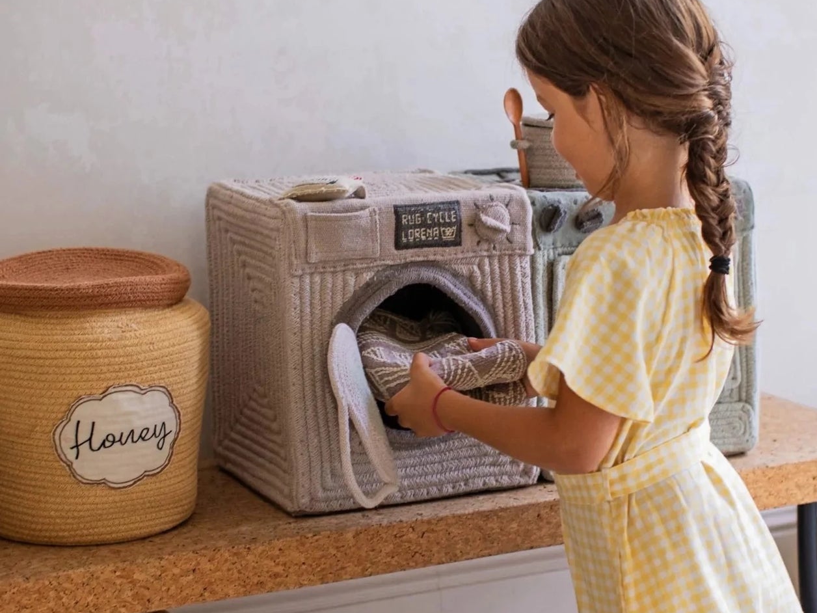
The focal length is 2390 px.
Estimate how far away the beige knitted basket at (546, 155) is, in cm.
295.0
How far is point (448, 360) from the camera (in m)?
2.780
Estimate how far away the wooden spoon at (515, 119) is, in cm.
297.1
